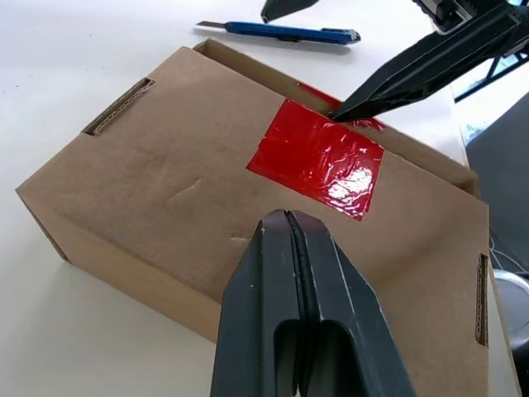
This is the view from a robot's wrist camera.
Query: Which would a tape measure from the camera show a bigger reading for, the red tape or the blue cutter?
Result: the blue cutter
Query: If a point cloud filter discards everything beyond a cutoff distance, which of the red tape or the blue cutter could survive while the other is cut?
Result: the red tape
